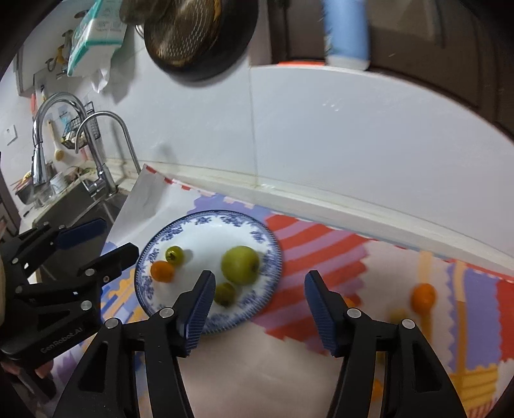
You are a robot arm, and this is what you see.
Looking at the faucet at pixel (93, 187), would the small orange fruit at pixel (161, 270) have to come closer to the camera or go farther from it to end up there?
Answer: Farther
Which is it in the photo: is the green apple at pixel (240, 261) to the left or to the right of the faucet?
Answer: Right
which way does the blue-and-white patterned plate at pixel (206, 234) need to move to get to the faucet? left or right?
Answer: Left
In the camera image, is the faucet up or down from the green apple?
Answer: Up
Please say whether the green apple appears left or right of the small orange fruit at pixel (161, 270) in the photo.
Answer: Right
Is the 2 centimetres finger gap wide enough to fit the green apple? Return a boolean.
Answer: False
